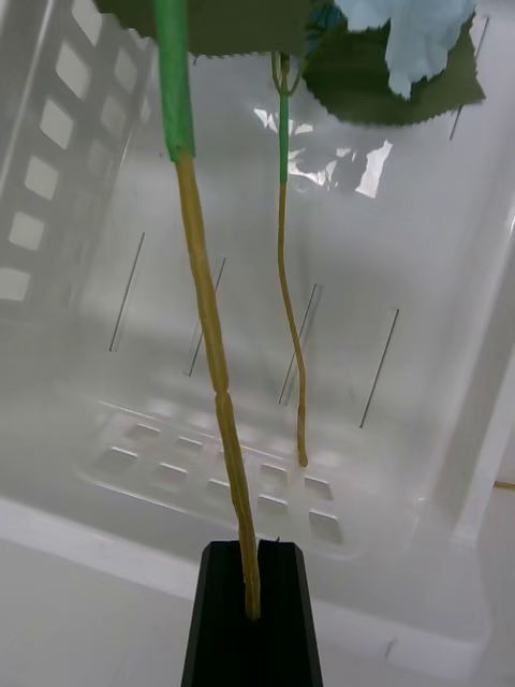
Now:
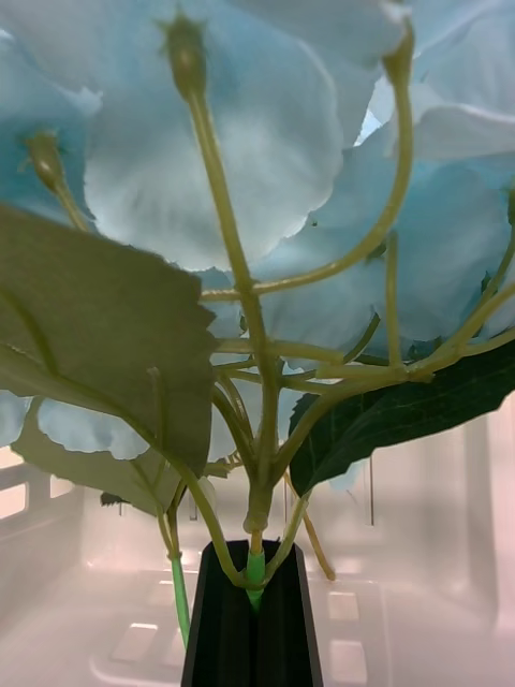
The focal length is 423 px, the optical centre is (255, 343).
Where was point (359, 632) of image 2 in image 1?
[333, 510]
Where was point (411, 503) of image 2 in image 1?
[403, 417]
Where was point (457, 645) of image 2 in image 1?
[420, 538]
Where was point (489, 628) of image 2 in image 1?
[447, 533]
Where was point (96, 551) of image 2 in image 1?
[73, 379]
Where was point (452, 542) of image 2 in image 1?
[427, 461]
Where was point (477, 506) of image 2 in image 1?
[467, 432]
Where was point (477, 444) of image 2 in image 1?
[488, 377]
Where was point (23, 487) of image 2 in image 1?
[26, 279]
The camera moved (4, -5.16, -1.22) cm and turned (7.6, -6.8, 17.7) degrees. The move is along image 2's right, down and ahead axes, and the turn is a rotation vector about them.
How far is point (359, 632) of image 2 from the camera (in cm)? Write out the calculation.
Match in image 1: (333, 510)
Lens distortion: small
With the camera's turn undone = (333, 510) rotated by (-7.6, 6.8, -17.7) degrees = (454, 542)
Parallax in x = 454 - 359 = 95 px
Pixels from centre = 454 - 255 = 199 px
Depth = (focal length · move right - pixels from centre · move ahead) / parallax = (423 · 4 - 199 · (-1.22)) / 95 = (1692 - (-242.78)) / 95 = 1934.78 / 95 = 20.4 cm
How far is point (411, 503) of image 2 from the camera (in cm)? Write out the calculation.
Match in image 1: (403, 417)
Lens distortion: small
With the camera's turn undone = (403, 417) rotated by (-7.6, 6.8, -17.7) degrees = (492, 420)
Parallax in y = 420 - 503 = -83 px
Pixels from centre = 420 - 343 = 77 px
Depth = (focal length · move down - pixels from centre · move ahead) / parallax = (423 · (-5.16) - 77 · (-1.22)) / (-83) = (-2182.68 - (-93.94)) / (-83) = -2088.74 / (-83) = 25.2 cm
